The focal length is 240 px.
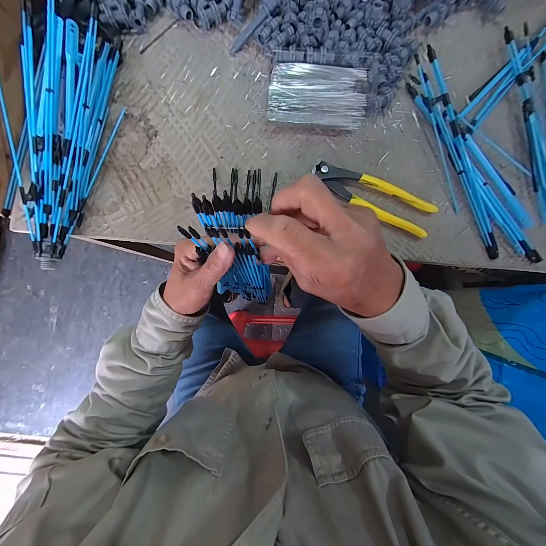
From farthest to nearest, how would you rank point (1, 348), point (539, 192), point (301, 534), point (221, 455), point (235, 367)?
point (1, 348) > point (235, 367) > point (539, 192) > point (221, 455) > point (301, 534)

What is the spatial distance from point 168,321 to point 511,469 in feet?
1.037

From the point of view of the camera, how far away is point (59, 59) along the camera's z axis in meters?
0.289

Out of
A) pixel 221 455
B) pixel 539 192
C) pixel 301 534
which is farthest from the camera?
pixel 539 192

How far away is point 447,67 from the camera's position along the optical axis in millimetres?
344

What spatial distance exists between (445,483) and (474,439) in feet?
0.156

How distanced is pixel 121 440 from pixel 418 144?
511 mm

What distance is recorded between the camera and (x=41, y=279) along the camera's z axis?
103.6 cm

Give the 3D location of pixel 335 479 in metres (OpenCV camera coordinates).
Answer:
(0.050, 0.168, 0.197)

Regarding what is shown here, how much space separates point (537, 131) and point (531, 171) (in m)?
0.055

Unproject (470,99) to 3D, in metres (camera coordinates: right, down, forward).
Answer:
(0.268, -0.235, 0.328)

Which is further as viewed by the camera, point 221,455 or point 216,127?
point 216,127

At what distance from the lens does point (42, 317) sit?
41.57 inches

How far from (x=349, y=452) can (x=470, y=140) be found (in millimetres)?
387

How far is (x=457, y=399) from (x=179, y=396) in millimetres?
453

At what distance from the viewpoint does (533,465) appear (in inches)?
7.56

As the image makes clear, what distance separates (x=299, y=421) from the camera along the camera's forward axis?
0.876 feet

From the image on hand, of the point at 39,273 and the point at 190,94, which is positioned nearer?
the point at 190,94

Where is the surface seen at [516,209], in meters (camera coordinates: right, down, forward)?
(0.309, -0.081, 0.307)

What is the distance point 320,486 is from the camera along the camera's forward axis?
0.633 feet

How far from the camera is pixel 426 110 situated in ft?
1.048

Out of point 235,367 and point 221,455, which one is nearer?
point 221,455

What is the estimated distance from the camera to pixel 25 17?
11.29 inches
